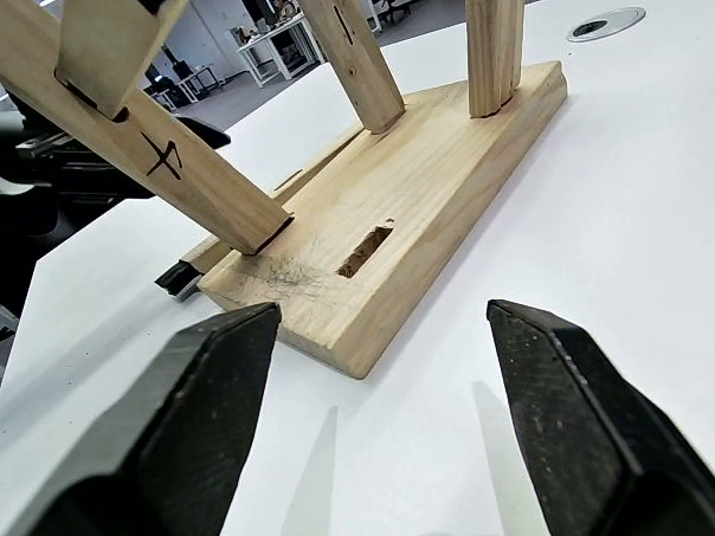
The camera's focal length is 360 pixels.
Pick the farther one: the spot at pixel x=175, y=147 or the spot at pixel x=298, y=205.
The spot at pixel x=298, y=205 is more distant.
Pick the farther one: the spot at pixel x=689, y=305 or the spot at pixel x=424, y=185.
The spot at pixel x=424, y=185 is more distant.
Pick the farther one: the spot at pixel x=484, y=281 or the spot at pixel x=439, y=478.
The spot at pixel x=484, y=281 is more distant.
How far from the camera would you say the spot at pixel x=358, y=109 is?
I'd estimate 11.3 in.
